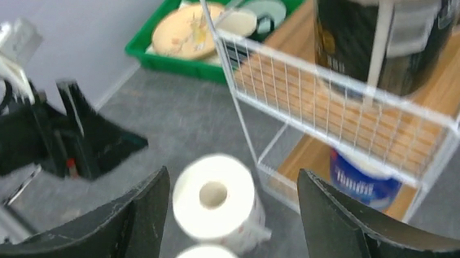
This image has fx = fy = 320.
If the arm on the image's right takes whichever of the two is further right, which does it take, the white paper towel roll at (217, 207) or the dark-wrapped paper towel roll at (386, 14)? the dark-wrapped paper towel roll
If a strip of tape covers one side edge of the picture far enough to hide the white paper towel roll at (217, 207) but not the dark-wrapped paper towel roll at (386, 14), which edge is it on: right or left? left
